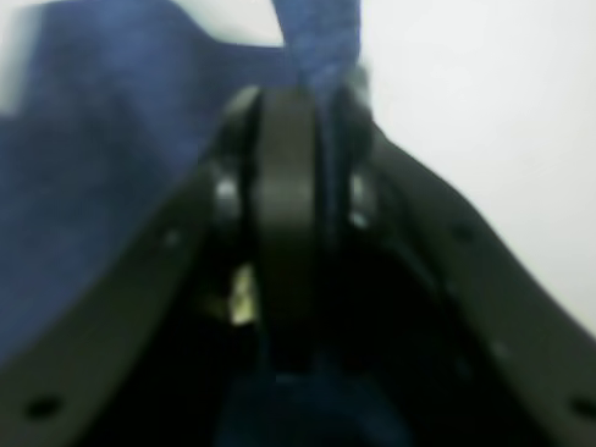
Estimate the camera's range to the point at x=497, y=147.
The camera is 152mm from the point at x=497, y=147.
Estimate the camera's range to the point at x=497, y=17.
The camera is 147mm from the point at x=497, y=17.
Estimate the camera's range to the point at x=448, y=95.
The camera is 152mm from the point at x=448, y=95.
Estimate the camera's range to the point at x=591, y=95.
The camera is 146mm from the point at x=591, y=95.
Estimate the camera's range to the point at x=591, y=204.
The camera is 150mm from the point at x=591, y=204.
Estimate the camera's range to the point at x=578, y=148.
The camera is 149mm from the point at x=578, y=148.
